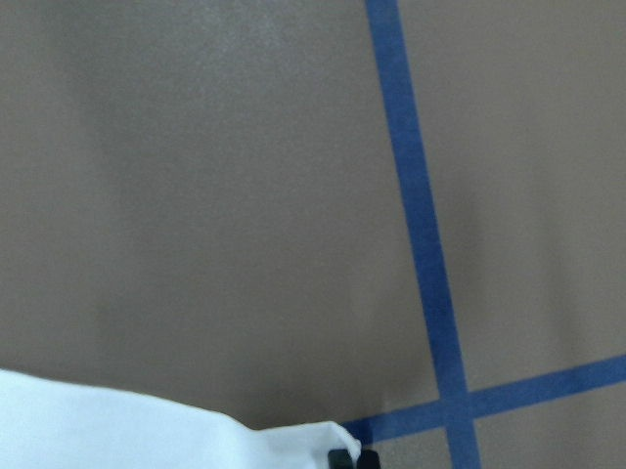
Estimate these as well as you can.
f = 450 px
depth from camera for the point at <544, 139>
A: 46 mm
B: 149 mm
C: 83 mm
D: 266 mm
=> B
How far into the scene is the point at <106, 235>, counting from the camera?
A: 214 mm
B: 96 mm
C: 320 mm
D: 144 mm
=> D
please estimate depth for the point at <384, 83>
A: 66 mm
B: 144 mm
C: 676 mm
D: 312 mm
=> B
